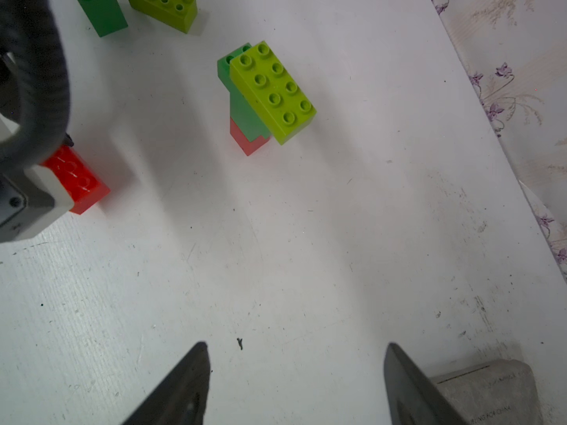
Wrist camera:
Could you tell me the side and height adjustment to line the gripper up with the loose dark green brick at <97, 4> (mm)? No need to be exact. Count right and down as positive.
Answer:
(-190, -139)
Find: distance between gripper tips and the grey block at <489, 398>. In mm, please. No need to be exact.
Answer:
321
What planar move lines the claw up with the part-built spoon at <270, 93>, no forward motion (mm)? No need to be exact. Count right and down as positive.
Answer:
(-17, -72)
How far from the camera would you say the lime brick at <161, 0> is (mm)? No need to be exact.
Answer:
285
